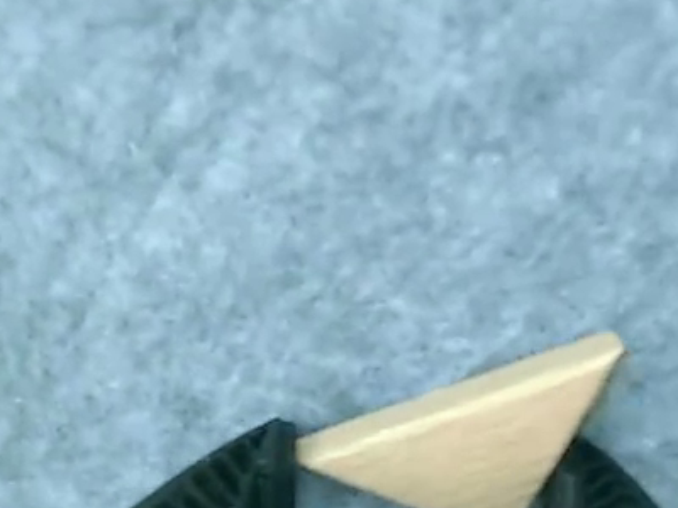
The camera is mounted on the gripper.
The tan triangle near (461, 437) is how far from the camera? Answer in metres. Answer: Depth: 0.104 m.
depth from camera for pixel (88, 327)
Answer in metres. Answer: It's about 0.115 m away.
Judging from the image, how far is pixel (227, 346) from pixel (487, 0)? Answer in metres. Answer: Straight line: 0.060 m.
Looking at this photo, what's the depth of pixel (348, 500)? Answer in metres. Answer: 0.120 m from the camera.
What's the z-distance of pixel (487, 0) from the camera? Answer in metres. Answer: 0.097 m.
